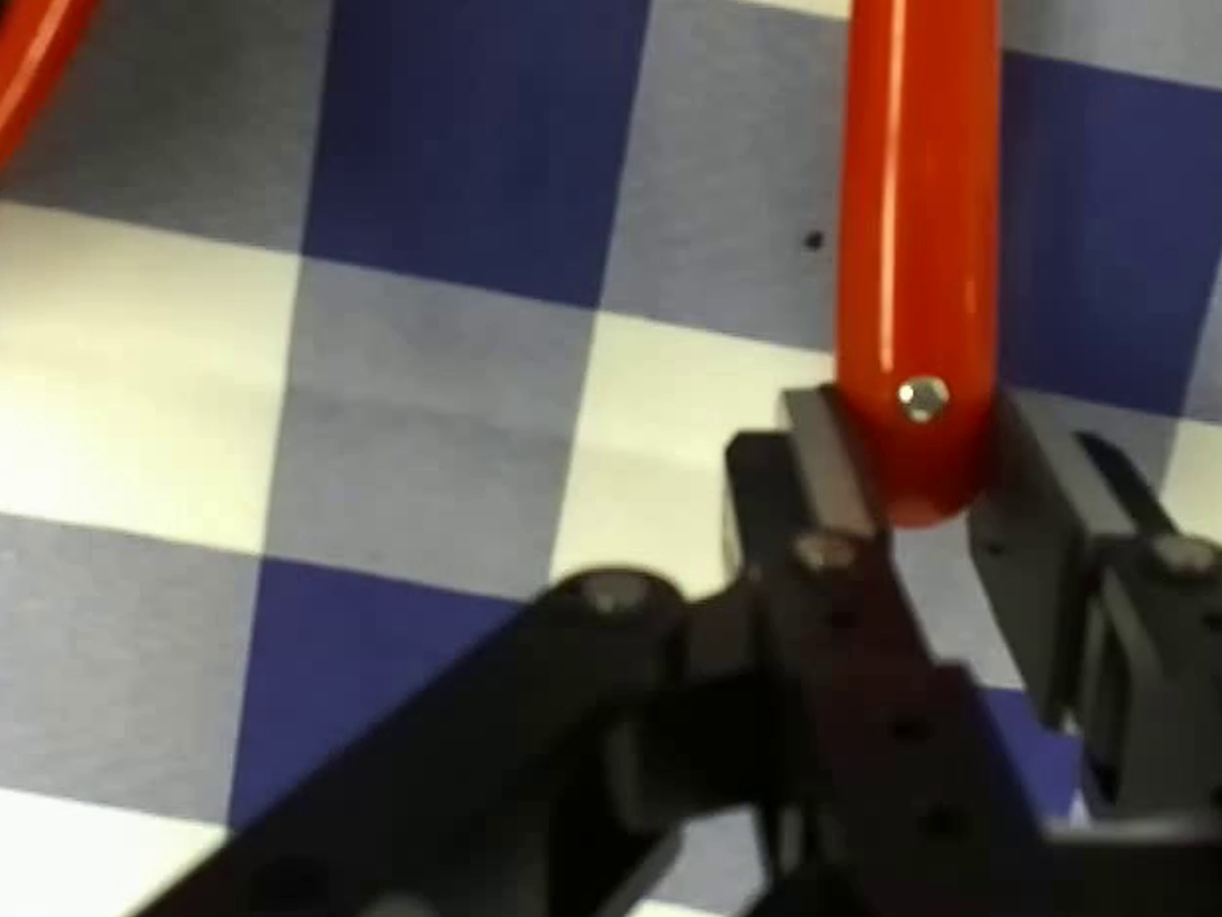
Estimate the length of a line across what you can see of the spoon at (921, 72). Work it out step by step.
Actual size ≈ 1.5 cm
Edge pixels: (849, 72), (1001, 74)
Size in the image = sqrt((1001 - 849)^2 + (74 - 72)^2) = 152 px
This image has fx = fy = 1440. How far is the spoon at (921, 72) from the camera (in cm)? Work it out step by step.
Depth = focal length * actual size / size in the image = 1440 * 1.5 / 152 = 14.2 cm
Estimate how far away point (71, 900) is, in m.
0.213
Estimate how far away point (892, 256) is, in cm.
14.7
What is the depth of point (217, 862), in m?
0.092
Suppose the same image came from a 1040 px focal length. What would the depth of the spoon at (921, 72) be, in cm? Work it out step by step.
Depth = focal length * actual size / size in the image = 1040 * 1.5 / 152 = 10.3 cm
